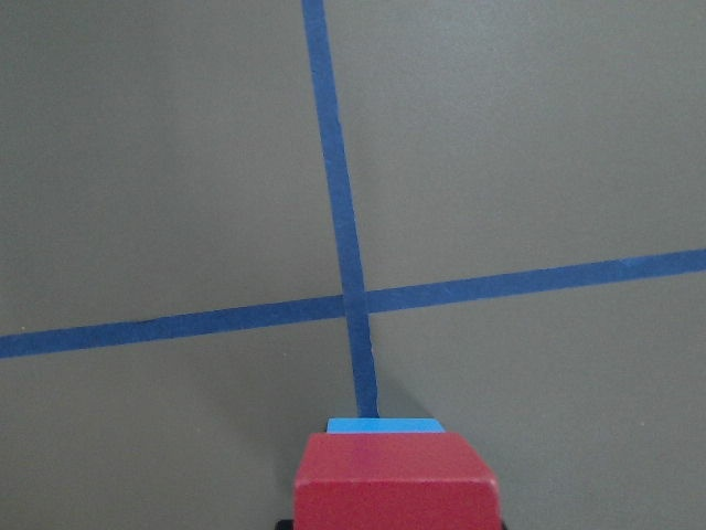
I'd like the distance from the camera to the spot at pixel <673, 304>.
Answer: around 230 millimeters
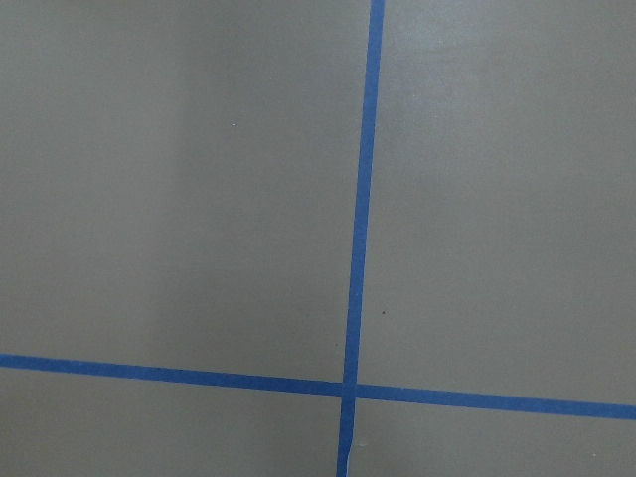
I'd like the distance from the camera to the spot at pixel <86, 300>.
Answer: around 347 millimeters
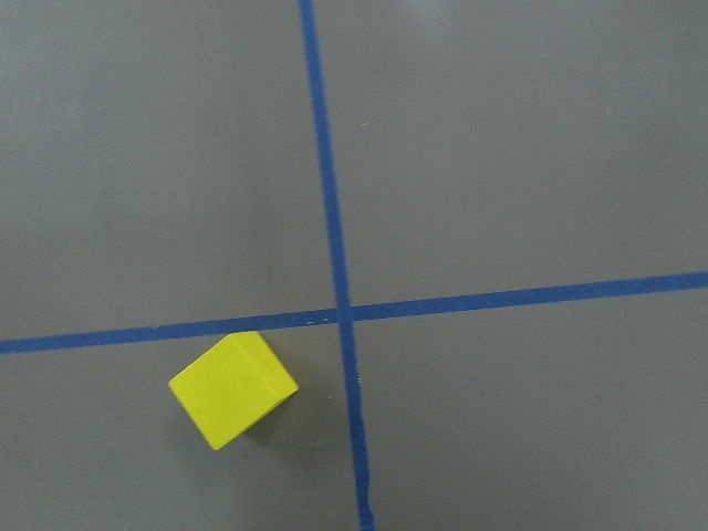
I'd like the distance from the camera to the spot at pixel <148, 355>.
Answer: around 359 millimeters
